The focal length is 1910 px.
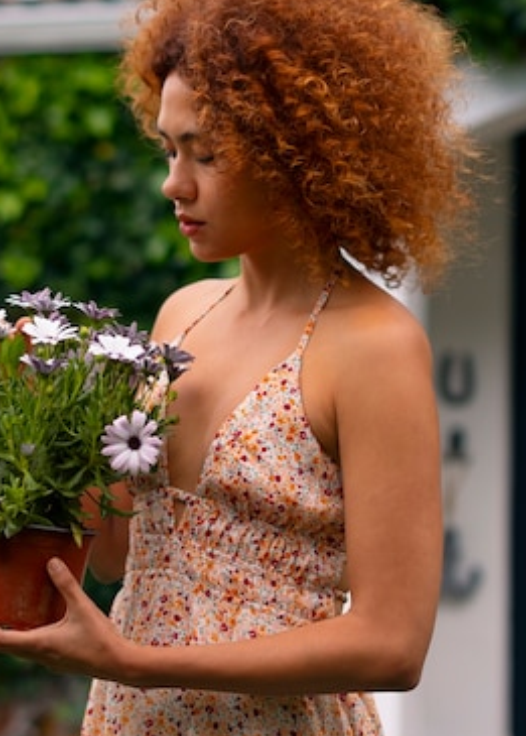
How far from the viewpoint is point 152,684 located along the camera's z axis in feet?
6.16

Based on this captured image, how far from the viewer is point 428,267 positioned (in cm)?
212

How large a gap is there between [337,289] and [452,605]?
161 inches

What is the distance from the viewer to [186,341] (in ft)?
7.15

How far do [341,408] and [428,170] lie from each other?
0.30m

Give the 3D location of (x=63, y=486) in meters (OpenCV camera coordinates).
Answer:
(-0.20, 0.12, 1.89)

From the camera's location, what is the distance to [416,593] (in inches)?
74.4

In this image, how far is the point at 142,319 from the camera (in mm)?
6877

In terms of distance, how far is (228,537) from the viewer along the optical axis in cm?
202

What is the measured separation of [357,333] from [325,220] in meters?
0.14

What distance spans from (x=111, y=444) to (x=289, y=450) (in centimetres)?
20

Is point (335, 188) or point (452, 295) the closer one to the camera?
point (335, 188)

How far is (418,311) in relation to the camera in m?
5.59

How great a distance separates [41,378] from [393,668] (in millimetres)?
457

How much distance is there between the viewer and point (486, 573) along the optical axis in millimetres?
5987

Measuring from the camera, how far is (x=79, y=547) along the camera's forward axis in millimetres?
1932

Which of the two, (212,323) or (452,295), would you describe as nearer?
(212,323)

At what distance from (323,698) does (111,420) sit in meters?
0.38

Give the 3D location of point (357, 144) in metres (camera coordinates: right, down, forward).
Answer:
(0.10, -0.23, 1.97)

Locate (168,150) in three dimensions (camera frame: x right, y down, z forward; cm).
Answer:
(-10, -23, 208)
